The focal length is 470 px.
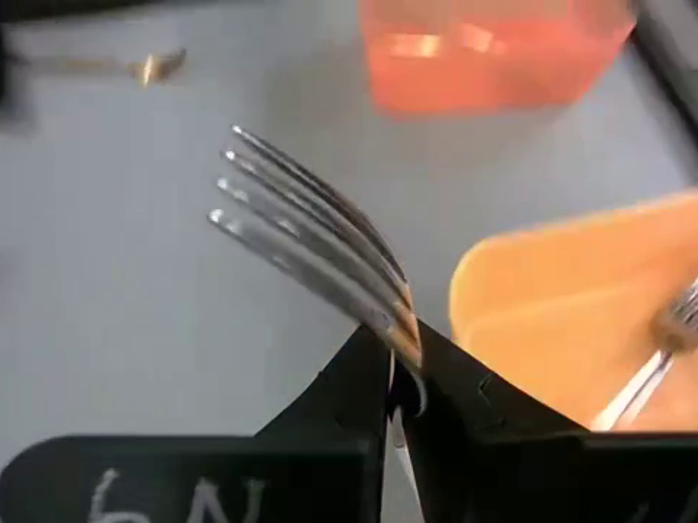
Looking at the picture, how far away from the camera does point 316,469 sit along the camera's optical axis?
0.035m

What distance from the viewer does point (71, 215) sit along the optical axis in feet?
1.119

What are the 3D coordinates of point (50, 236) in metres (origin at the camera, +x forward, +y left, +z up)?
(0.334, 0.211, 0.018)

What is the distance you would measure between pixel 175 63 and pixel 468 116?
0.837 ft

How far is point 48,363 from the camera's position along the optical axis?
292 mm

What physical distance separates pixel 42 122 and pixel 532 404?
1.448 feet

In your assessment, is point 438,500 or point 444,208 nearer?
point 438,500

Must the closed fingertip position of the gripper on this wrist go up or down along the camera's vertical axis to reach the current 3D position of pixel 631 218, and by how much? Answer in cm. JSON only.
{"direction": "up", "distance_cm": 4.0}

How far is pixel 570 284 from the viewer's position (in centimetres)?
28.7

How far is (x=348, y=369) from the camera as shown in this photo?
0.253 ft

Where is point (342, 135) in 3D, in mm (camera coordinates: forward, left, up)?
(365, 5, 98)

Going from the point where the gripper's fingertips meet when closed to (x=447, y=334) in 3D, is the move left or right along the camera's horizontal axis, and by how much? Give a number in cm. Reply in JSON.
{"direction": "right", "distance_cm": 4.8}

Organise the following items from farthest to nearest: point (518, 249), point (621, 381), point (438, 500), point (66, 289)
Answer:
point (66, 289), point (621, 381), point (518, 249), point (438, 500)

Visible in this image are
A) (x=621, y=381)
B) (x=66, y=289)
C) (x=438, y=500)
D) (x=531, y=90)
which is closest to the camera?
(x=438, y=500)

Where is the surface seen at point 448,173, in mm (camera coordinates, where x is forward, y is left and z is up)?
(344, -73, 65)

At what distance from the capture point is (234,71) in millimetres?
401

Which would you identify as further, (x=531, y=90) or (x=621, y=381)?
(x=531, y=90)

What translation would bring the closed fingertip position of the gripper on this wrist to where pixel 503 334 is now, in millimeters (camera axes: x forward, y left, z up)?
(175, -82, -27)

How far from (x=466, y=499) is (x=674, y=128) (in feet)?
1.291

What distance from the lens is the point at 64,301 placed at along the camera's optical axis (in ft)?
1.019

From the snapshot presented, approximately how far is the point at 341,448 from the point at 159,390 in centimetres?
27.8

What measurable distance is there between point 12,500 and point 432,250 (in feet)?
0.959

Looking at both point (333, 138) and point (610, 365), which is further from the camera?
point (333, 138)

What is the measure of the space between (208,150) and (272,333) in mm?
159

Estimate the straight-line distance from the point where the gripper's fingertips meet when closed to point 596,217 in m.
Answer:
0.174

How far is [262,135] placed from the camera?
0.368 metres

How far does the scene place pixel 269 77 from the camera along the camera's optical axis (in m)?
0.397
